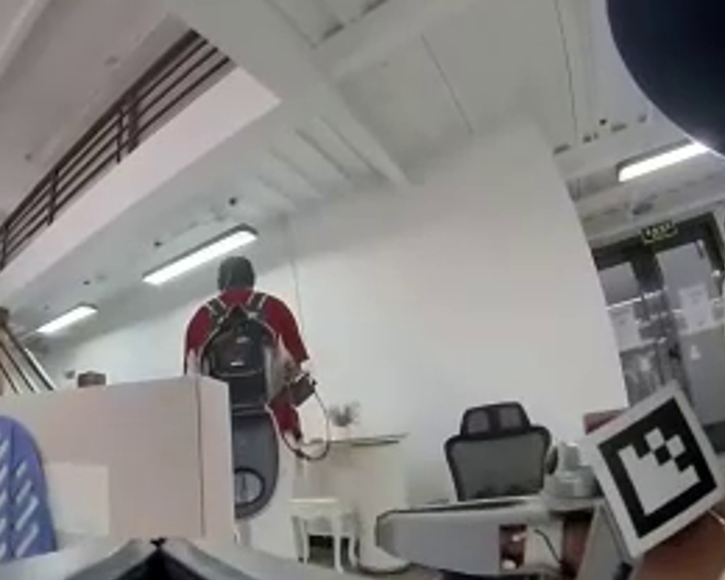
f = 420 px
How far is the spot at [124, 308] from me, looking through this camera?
approx. 4264 millimetres
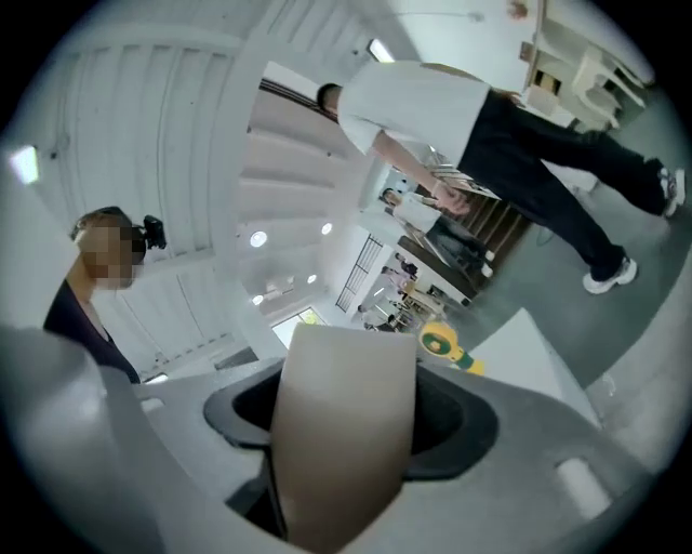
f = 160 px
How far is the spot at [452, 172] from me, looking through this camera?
approx. 2376 millimetres
